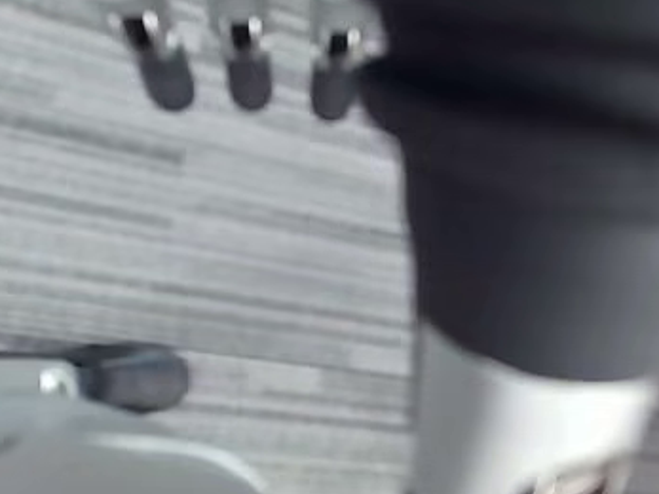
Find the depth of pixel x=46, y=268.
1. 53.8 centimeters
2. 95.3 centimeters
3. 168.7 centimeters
1
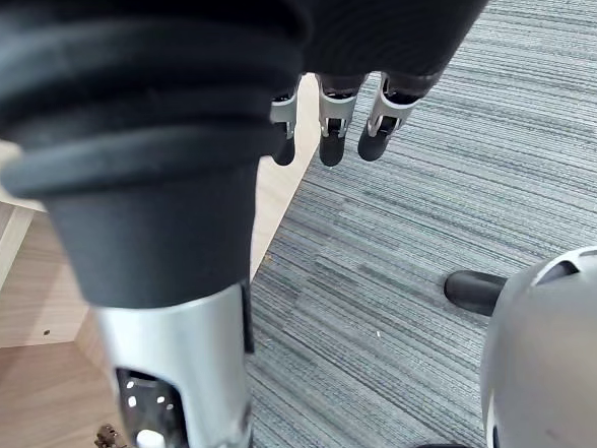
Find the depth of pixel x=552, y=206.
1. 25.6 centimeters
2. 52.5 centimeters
2
